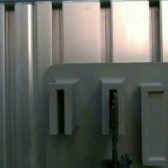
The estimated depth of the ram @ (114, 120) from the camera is 0.159m.
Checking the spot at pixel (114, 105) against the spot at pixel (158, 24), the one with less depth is the spot at pixel (114, 105).
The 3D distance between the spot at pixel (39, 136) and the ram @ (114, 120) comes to 0.067m.
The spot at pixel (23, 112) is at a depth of 0.192m.
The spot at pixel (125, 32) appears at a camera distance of 0.183m.
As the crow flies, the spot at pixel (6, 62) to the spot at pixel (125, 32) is 0.101m.
